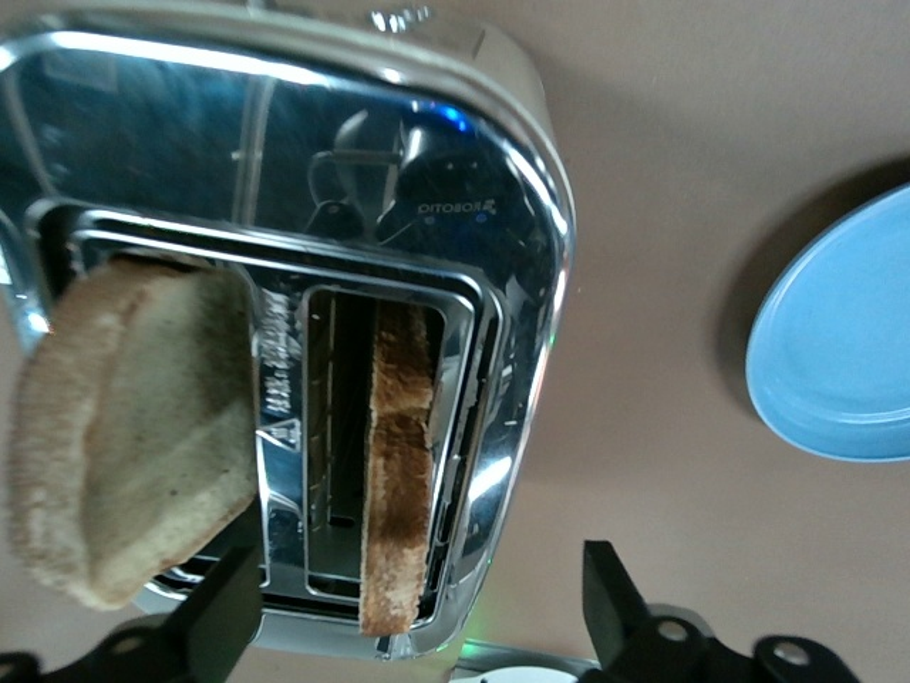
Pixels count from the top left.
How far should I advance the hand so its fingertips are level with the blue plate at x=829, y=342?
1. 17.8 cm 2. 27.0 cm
1.

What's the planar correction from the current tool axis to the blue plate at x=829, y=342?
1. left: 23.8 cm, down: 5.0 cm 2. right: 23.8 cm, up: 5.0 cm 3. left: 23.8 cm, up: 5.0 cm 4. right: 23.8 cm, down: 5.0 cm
2.

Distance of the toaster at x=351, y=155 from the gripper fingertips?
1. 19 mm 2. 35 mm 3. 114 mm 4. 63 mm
3.

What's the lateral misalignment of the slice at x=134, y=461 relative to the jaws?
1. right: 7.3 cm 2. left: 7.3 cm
2.

